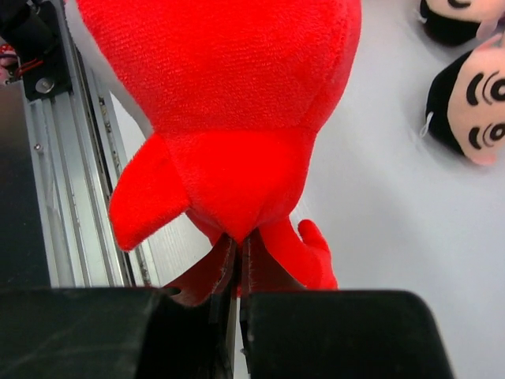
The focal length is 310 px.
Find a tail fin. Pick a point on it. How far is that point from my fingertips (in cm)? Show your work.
Where the fingertips would meet: at (243, 232), depth ≈ 14.9 cm
Tail fin: at (150, 197), depth ≈ 12.2 cm
Forward = object depth − fingertip depth = 12.2 − 14.9 = -2.7 cm
Right of the fingertips ≈ -3.5 cm
Down from the fingertips ≈ -1.7 cm
Total distance = √(forward² + right² + down²) = √((-2.7)² + (-3.5)² + (-1.7)²) = 4.7 cm
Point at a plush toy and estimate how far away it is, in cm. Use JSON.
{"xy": [465, 106], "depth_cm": 33.0}
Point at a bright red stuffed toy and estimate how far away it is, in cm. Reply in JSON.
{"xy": [232, 84], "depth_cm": 11.1}
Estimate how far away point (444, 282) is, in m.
0.349
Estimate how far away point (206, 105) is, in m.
0.114
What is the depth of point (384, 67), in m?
0.449
